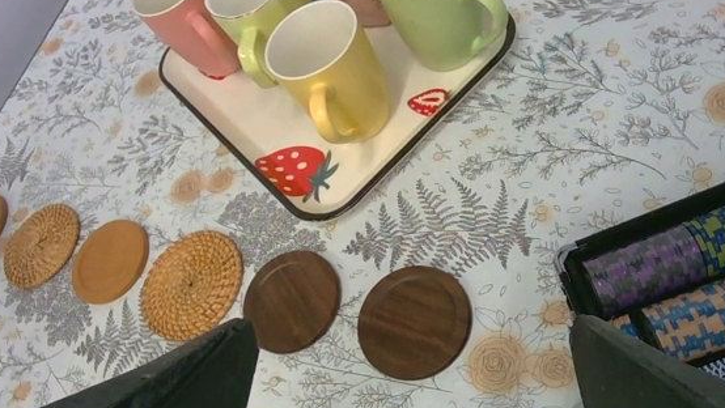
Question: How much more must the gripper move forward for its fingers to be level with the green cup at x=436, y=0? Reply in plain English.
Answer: About 13.7 in along the axis.

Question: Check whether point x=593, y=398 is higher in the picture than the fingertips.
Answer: No.

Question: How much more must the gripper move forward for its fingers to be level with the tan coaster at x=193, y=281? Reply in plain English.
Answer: About 9.2 in along the axis.

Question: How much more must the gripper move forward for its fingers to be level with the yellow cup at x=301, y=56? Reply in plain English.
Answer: About 13.7 in along the axis.

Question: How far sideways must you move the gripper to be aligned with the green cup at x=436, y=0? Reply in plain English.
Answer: Estimate: 0.6 in right.

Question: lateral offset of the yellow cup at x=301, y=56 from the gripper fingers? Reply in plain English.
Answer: 3.7 in left, approximately.

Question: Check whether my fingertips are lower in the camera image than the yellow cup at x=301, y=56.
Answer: Yes.

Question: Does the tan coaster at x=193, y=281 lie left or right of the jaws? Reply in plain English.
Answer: Left for the tan coaster at x=193, y=281.

